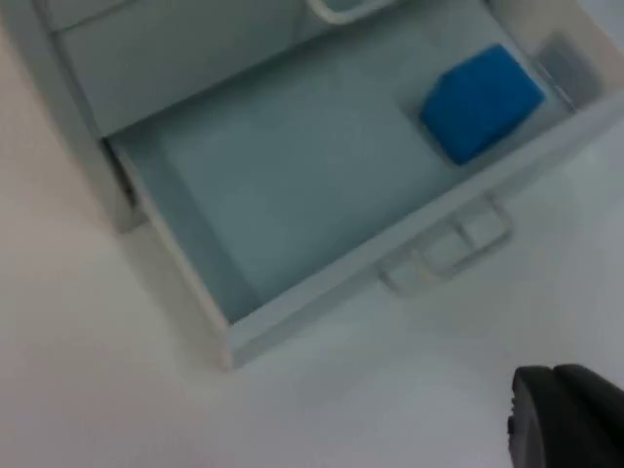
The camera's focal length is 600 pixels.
Seen from the camera, the surface at (266, 116) lies at a depth of 40.4 centimeters.
Measured in 3D, the distance from the surface at (266, 116) to the surface at (118, 177) is 10.8 centimeters.
The camera depth at the surface at (405, 342) is 37.9 centimeters.
Of the surface at (495, 100) and the surface at (333, 32), the one sitting further away is the surface at (333, 32).
The surface at (213, 114) lies at roughly 40.3 centimeters from the camera.
Looking through the camera, the surface at (78, 53) is about 26.3 centimeters away.
The estimated depth of the surface at (118, 177) from the camera is 35.3 centimeters.
